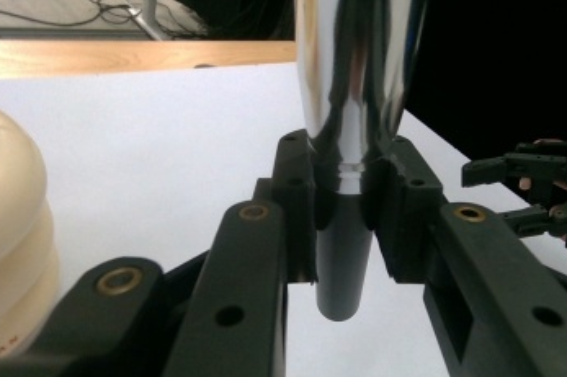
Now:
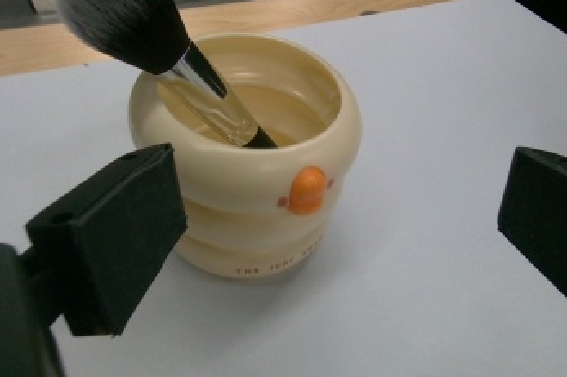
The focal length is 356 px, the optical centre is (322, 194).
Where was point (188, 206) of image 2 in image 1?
out of view
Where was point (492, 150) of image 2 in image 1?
hidden
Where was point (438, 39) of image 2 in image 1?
[268, 97]
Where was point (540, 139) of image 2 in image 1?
hidden
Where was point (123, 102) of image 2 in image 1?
out of view
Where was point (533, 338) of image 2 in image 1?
out of view
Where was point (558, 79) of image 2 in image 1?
hidden
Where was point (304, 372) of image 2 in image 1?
out of view
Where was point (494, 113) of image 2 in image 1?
hidden
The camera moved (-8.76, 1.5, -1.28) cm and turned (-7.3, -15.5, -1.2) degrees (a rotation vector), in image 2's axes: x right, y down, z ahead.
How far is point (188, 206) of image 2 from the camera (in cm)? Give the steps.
Match in image 1: out of view, so can't triangulate
Depth ≈ 14.8 cm
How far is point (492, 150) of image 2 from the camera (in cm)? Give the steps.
Match in image 1: hidden, so can't triangulate
Depth ≈ 31.8 cm
